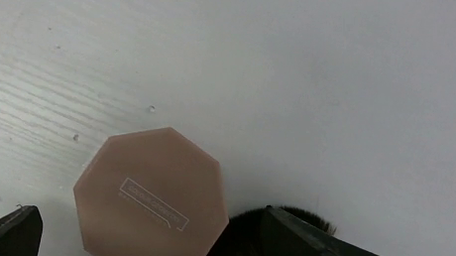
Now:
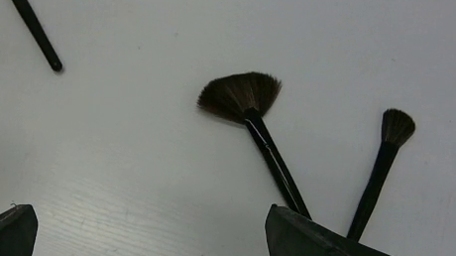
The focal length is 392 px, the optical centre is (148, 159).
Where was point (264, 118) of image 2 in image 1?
out of view
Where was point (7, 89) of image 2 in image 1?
out of view
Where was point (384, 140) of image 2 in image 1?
out of view
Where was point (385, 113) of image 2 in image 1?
out of view
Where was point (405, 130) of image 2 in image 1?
out of view
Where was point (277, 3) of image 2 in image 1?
[353, 47]
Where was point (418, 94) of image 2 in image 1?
out of view
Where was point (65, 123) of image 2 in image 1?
out of view
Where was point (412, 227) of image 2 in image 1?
out of view
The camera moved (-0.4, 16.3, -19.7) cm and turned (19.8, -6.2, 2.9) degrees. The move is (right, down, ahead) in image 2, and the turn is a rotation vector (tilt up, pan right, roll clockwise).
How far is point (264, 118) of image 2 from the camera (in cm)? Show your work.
Same point in image 1: out of view, so can't triangulate
Depth by eye ≈ 35.4 cm
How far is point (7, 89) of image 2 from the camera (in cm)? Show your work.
Same point in image 1: out of view, so can't triangulate
Depth by eye ≈ 36.4 cm
